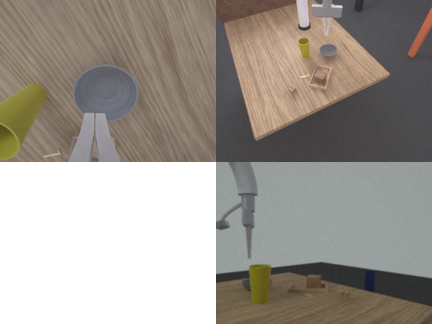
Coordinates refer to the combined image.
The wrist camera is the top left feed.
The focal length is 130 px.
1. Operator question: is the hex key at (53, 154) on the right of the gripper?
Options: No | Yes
No
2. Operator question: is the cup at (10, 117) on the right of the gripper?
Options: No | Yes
No
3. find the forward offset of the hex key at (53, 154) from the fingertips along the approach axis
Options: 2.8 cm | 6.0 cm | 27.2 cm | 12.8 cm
12.8 cm
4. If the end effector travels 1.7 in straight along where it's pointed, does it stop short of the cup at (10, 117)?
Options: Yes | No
No
